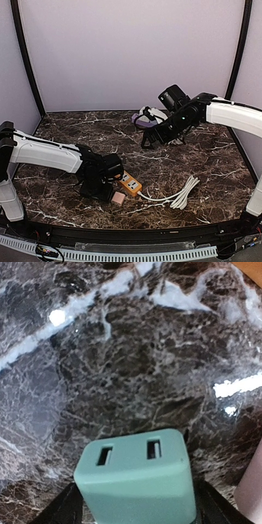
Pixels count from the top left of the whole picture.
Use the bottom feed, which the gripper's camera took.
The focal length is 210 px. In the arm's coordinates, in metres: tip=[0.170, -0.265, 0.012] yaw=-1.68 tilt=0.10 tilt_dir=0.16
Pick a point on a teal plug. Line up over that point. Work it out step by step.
Teal plug: at (136, 473)
Going straight down, the gripper lands at: (140, 490)
Gap right in the image ≈ -0.001 m
Gap up in the image ≈ 0.034 m
Image right, in the arm's axes = (cos(yaw), sin(yaw)) = (cos(-1.68), sin(-1.68)) = (-0.109, -0.994)
Image up, in the arm's axes = (-sin(yaw), cos(yaw)) = (0.994, -0.109)
Move = gap right · image right + gap up · image up = -0.001 · (-0.109, -0.994) + 0.034 · (0.994, -0.109) = (0.034, -0.003) m
Target = tip + move = (0.170, -0.265) + (0.034, -0.003) = (0.204, -0.268) m
Distance to move = √(0.034² + (-0.003)²) = 0.034 m
Lined up to begin with (within 0.02 m)? 0.034 ≥ 0.02, so no
